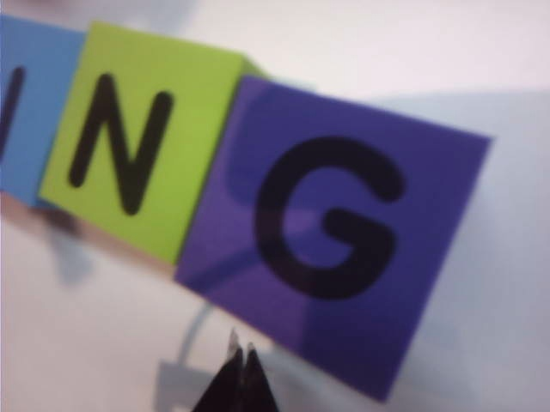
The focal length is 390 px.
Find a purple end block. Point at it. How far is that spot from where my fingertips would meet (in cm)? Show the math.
Where the fingertips would meet: pixel (243, 356), depth ≈ 9.6 cm
Purple end block: pixel (331, 208), depth ≈ 7.5 cm
Forward = object depth - fingertip depth = 7.5 - 9.6 = -2.1 cm
Right of the fingertips ≈ 1.9 cm
Down from the fingertips ≈ -3.6 cm
Distance = √(forward² + right² + down²) = √((-2.1)² + 1.9² + (-3.6)²) = 4.6 cm
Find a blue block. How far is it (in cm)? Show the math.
Location: (40, 53)
Opposite edges: (5, 191), (43, 24)
Apparent span = √((43 - 5)² + (191 - 24)²) = 171 px
Physical span ≈ 5.0 cm
Distance from the camera = focal length · physical span / apparent span = 390 · 5.0 / 171 = 11.4 cm
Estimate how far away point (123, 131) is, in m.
0.097
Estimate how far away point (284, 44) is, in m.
0.138
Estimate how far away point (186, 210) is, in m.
0.088
